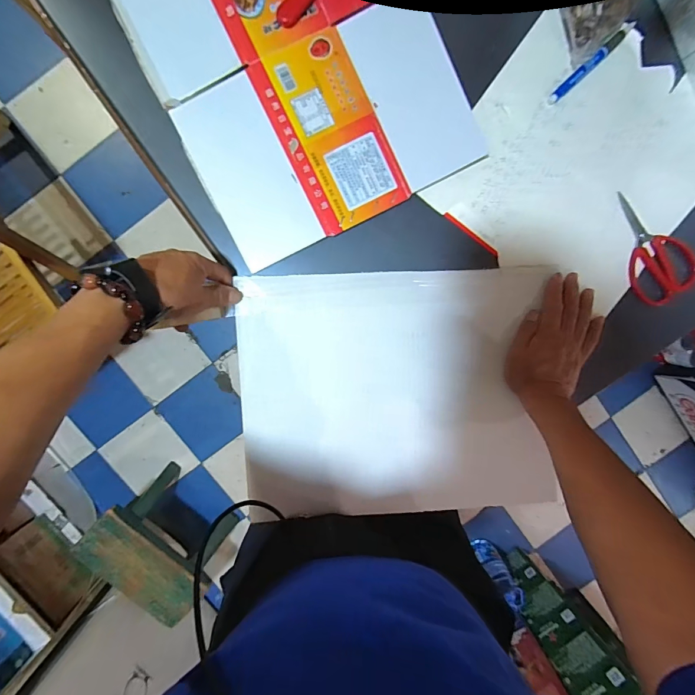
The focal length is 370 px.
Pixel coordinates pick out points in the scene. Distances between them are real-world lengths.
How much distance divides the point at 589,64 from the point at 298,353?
48.7 cm

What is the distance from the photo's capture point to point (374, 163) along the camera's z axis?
16.87 inches

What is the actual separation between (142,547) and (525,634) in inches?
43.16

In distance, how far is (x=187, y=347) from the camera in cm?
118.9

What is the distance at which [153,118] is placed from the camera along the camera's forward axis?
41.2 cm

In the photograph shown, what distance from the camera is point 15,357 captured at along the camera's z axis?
0.246 meters

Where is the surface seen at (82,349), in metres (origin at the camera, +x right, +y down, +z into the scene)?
(-0.198, 0.002, 0.273)

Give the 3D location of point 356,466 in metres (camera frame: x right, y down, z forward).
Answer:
(0.012, 0.150, 0.461)

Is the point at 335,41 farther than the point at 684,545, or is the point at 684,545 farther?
the point at 335,41

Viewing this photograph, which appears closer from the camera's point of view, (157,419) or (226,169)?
(226,169)

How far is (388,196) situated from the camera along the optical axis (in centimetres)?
43.4

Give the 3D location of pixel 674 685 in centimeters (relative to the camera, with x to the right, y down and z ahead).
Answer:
(20.0, 20.7, 22.4)

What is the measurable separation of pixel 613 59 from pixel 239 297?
0.529 meters

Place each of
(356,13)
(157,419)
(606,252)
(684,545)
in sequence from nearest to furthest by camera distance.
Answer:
(684,545) → (356,13) → (606,252) → (157,419)

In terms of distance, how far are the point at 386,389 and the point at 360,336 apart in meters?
0.074

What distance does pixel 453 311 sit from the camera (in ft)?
1.492

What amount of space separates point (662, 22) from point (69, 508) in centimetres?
176.8

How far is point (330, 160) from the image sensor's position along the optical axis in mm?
425

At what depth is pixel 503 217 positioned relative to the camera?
17.83 inches

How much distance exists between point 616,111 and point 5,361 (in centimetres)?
66.5

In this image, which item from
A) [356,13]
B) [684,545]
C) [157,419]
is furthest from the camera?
[157,419]

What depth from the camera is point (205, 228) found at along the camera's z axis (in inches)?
17.24

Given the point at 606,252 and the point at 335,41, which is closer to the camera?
the point at 335,41
